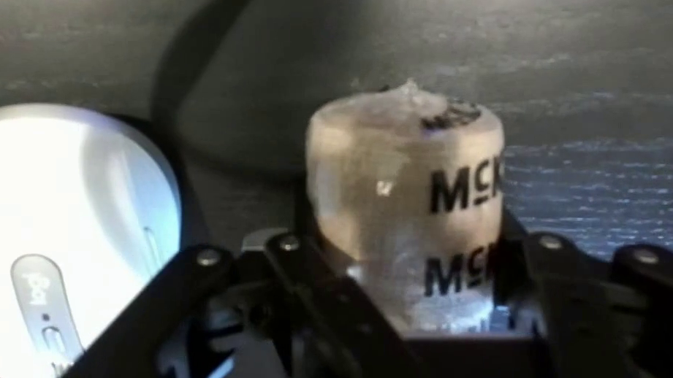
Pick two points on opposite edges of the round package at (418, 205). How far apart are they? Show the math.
Physical span ≈ 4.8 cm
Opposite edges: (310, 203), (503, 208)
Span in the image = √((503 - 310)² + (208 - 203)²) = 193 px
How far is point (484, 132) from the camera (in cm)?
12.6
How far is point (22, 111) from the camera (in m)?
0.137
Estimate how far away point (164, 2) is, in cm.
15.3
